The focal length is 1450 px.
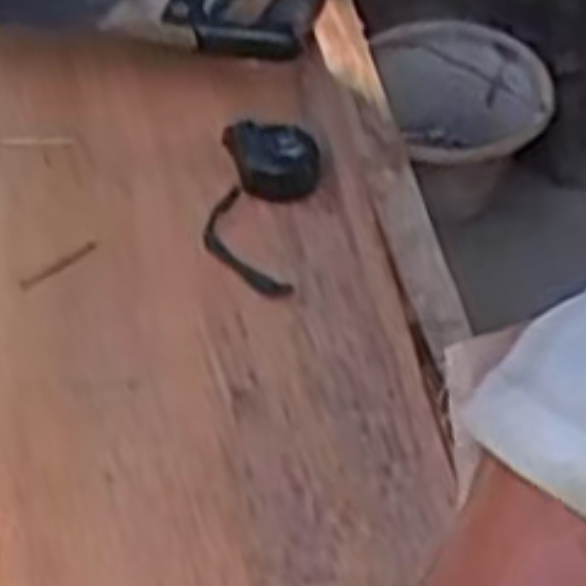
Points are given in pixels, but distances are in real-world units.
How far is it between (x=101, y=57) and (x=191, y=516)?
1.359ft

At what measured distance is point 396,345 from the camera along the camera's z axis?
3.128ft

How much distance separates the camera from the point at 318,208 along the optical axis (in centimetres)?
104.0

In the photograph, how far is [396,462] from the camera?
34.58 inches

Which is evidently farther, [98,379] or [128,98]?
[128,98]

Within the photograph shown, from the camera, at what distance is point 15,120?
1.075m

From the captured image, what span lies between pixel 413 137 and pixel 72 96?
0.789 meters

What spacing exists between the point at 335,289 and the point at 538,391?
0.549 metres

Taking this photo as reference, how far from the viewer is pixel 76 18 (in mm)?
1119

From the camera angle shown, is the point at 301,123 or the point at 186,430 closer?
the point at 186,430

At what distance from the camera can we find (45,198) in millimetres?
1044

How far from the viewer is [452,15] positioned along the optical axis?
1.892 m

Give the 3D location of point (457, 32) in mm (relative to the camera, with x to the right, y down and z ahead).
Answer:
(206, -325, 1880)

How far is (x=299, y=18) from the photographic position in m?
1.112

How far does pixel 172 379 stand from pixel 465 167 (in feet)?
3.222

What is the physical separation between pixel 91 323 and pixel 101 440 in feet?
0.337

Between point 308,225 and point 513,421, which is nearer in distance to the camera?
point 513,421

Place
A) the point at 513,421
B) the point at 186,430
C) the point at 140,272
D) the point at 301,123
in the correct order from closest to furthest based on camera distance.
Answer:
1. the point at 513,421
2. the point at 186,430
3. the point at 140,272
4. the point at 301,123

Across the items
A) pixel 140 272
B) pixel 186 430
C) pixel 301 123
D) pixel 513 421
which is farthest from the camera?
pixel 301 123

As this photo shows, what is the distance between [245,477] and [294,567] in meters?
0.077

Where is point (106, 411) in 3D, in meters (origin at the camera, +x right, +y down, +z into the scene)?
(-0.116, 0.073, 0.894)

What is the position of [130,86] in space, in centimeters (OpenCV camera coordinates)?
(-12.0, -15.2, 109.1)

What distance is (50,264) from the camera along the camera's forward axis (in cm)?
99.7
